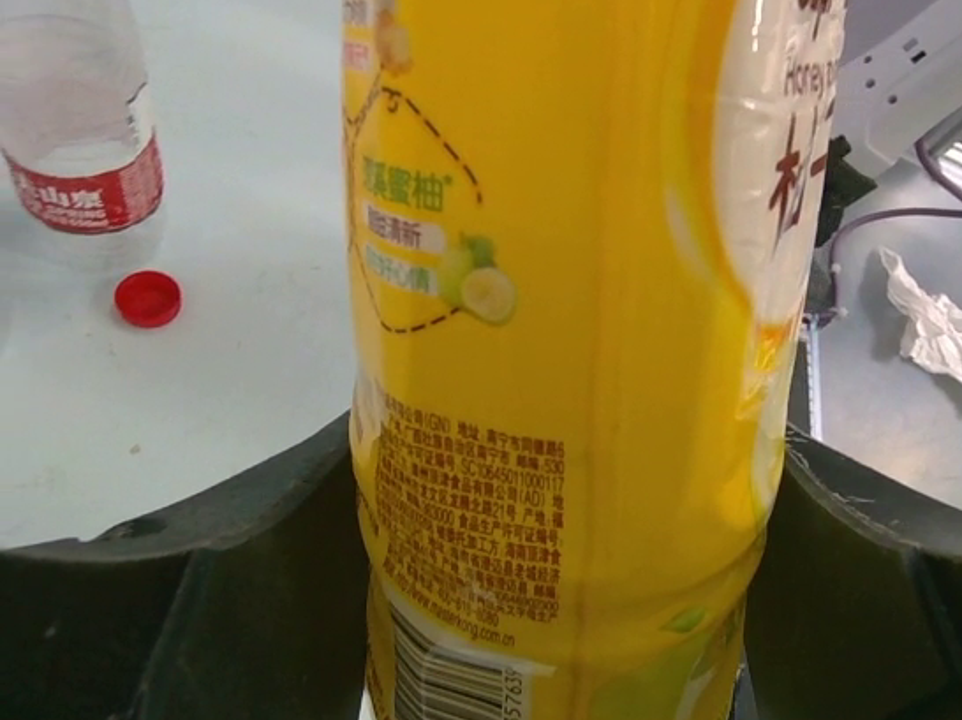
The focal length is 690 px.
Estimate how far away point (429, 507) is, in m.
0.08
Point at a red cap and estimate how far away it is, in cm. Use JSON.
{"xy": [147, 300], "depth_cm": 37.8}
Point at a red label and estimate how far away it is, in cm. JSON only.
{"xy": [108, 203], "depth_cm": 33.5}
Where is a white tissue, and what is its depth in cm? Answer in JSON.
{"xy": [945, 340], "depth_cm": 60.1}
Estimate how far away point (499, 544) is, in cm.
7.9
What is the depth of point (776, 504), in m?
0.10
